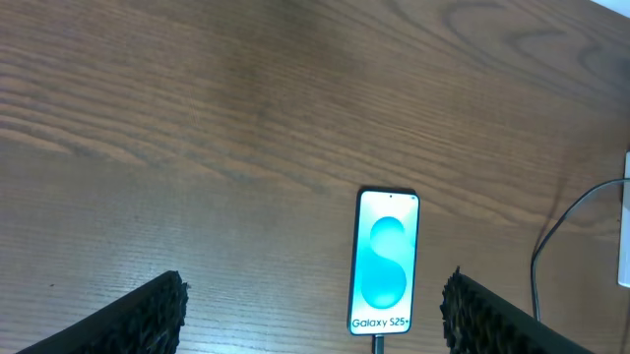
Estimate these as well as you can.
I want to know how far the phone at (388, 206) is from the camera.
That's 35.5 cm.
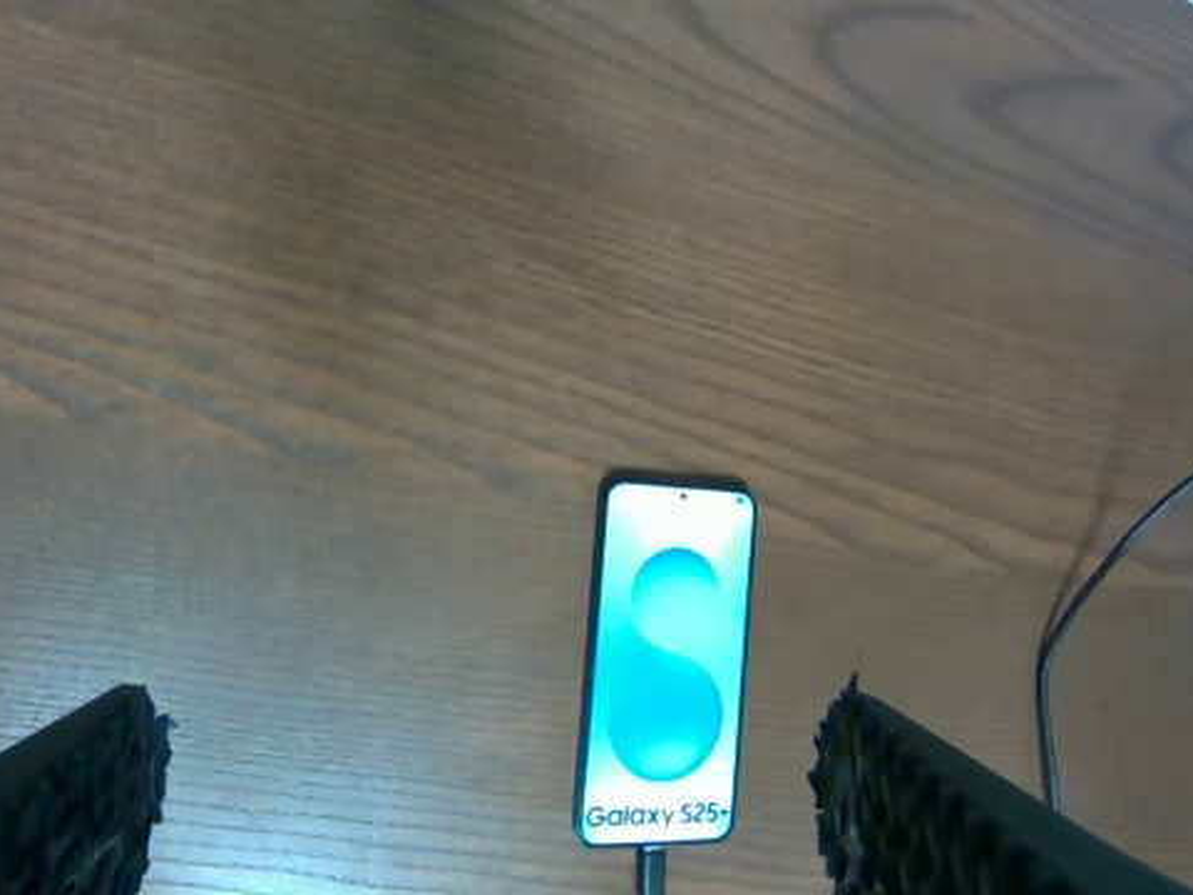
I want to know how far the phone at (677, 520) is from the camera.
That's 35.5 cm.
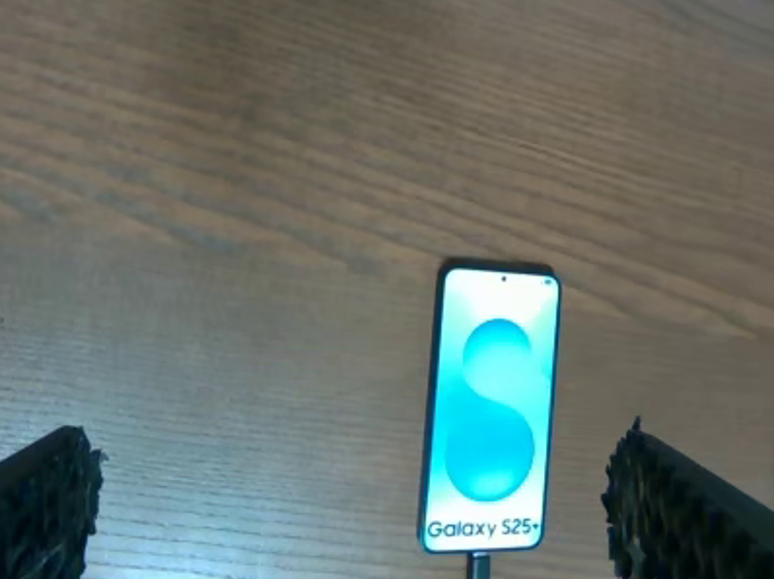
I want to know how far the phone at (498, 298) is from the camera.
That's 35.4 cm.
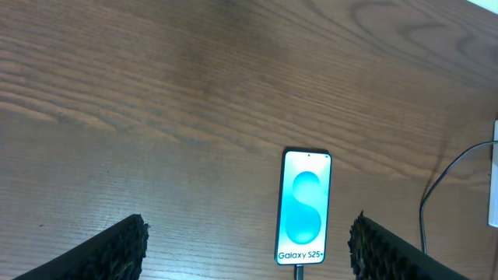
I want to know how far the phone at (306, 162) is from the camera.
That's 35.5 cm.
